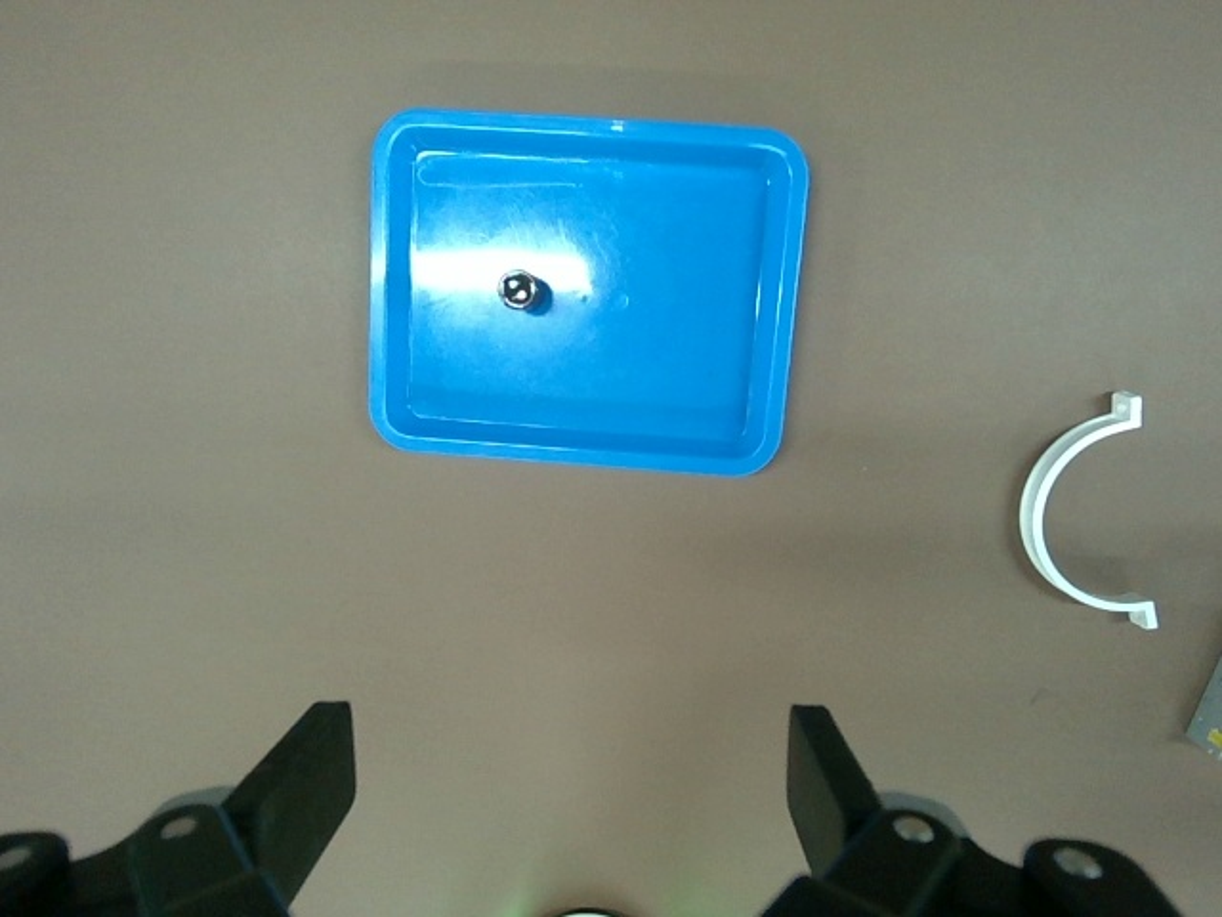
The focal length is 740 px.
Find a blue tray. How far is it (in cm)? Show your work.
Pixel: (583, 277)
Endpoints: (371, 278), (794, 304)
Apparent size = sqrt((794 - 371)^2 + (304 - 278)^2) = 424 px
Actual size ≈ 33.2 cm
Distance from the camera = focal length * actual size / apparent size = 740 * 33.2 / 424 = 57.9 cm
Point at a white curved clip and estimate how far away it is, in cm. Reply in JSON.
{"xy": [1127, 405], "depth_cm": 57.6}
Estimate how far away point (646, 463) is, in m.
0.601
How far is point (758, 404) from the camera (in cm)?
59.6
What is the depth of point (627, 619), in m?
0.648
